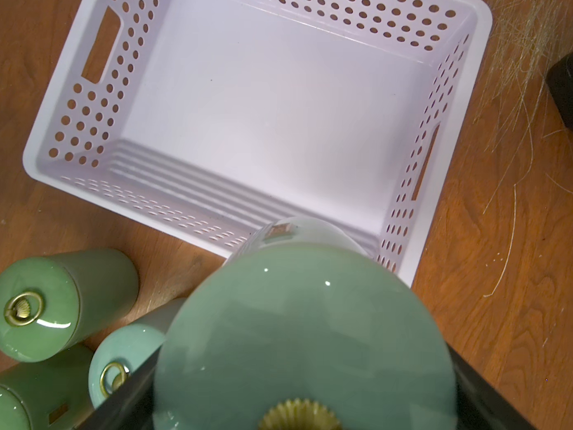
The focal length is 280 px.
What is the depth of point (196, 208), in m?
0.307
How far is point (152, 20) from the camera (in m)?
0.306
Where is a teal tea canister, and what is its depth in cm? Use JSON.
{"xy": [57, 298], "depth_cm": 22.6}
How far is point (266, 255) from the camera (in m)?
0.070
